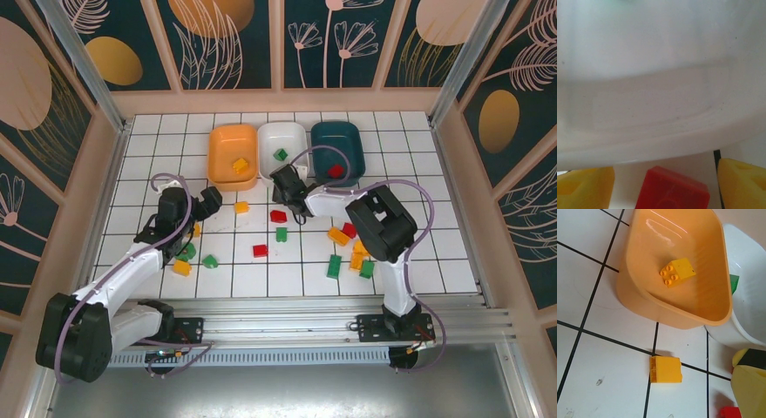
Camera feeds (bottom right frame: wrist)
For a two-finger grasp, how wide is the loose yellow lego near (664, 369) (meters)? 0.041 meters.
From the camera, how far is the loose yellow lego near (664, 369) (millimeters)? 227 millimeters.
